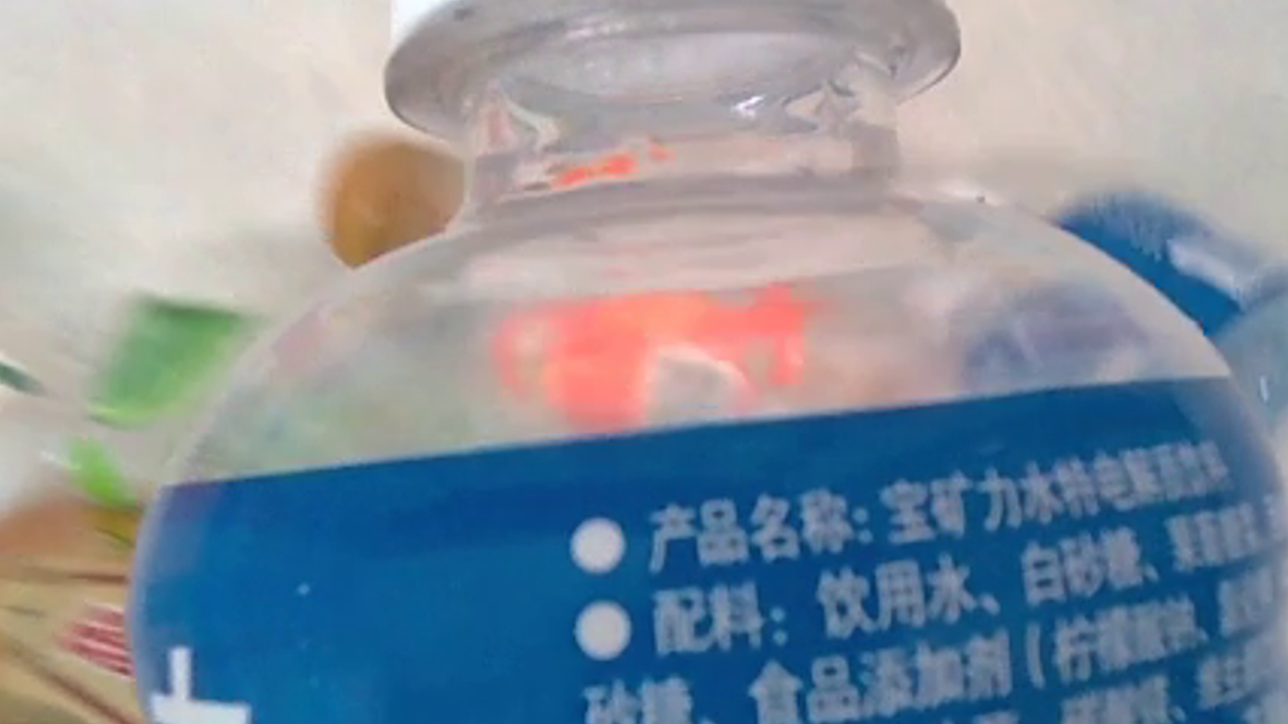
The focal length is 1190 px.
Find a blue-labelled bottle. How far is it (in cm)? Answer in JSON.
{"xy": [722, 716], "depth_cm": 5.3}
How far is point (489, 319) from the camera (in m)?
0.064
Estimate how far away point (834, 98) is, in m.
0.079
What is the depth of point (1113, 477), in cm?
6.2
